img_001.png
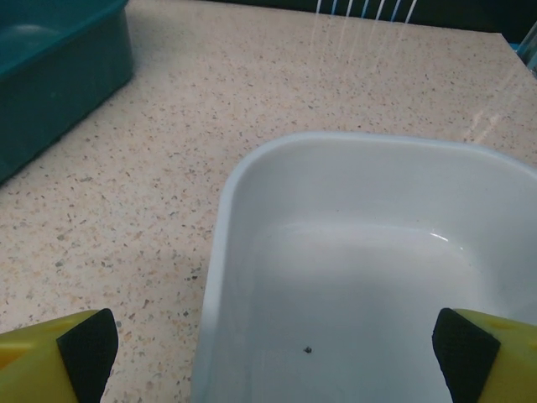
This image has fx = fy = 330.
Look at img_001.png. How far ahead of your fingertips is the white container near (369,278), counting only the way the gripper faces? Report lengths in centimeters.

Roughly 8.3 cm ahead of the tips.

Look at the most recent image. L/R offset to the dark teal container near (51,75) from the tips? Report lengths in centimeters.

It's 13.9 cm left.

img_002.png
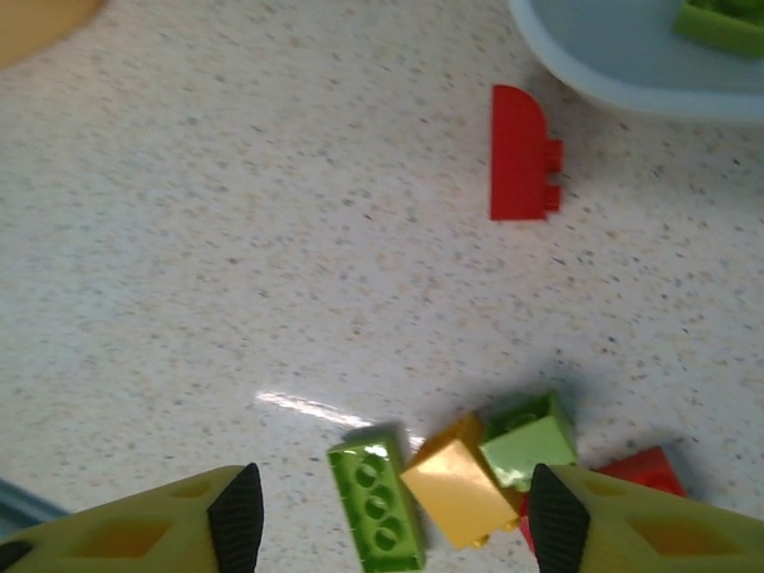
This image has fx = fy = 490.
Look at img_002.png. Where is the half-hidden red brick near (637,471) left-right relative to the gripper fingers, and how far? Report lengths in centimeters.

9.5 cm right or so.

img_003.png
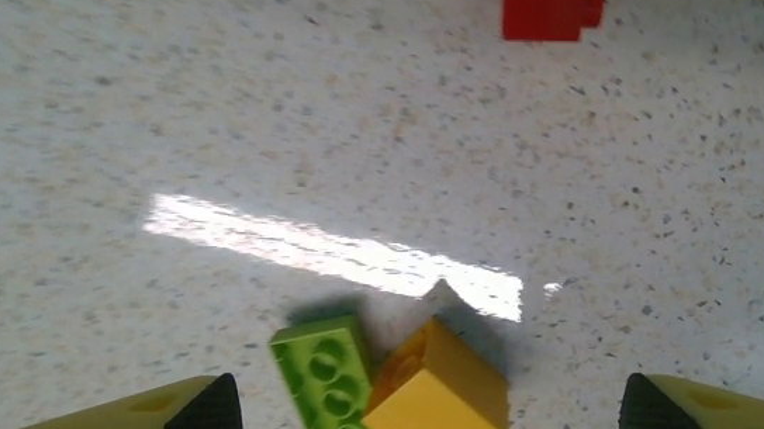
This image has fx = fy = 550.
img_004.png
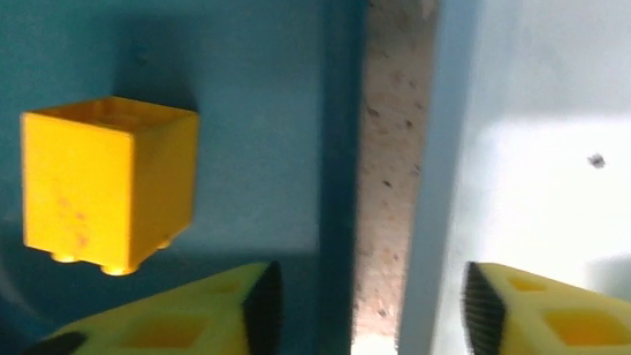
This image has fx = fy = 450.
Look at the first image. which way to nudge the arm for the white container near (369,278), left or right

I'm going with right.

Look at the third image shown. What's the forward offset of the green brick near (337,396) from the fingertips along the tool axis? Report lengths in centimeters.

It's 8.5 cm.

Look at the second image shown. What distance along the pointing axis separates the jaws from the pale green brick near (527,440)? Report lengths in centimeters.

About 7.5 cm.

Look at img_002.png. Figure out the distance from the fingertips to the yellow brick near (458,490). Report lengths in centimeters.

11.3 cm.

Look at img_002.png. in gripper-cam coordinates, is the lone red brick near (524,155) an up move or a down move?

Looks like up.

